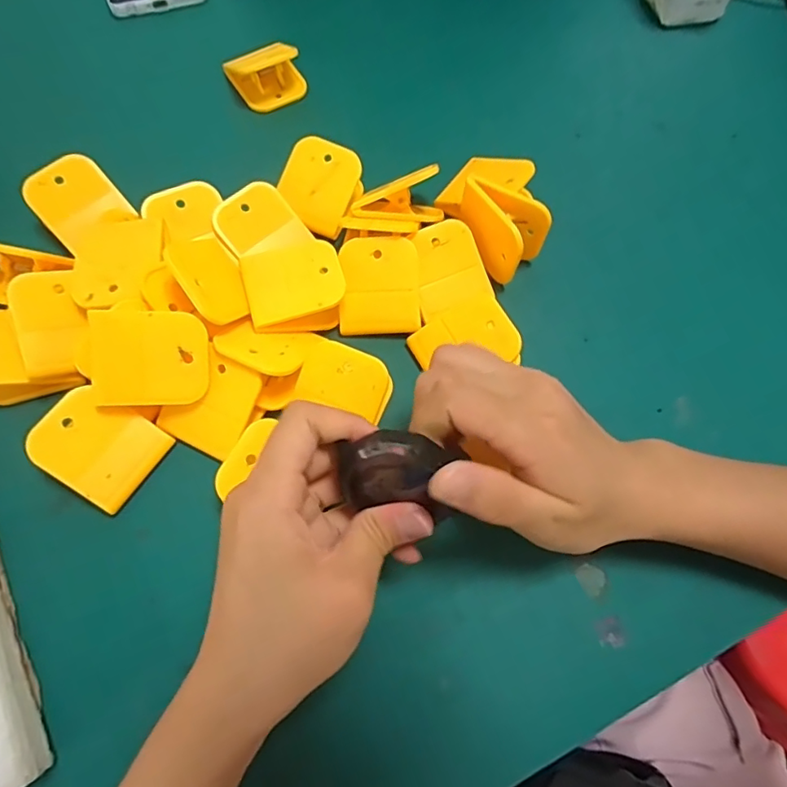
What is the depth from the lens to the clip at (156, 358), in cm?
26.6
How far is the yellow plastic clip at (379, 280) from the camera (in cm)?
30.7
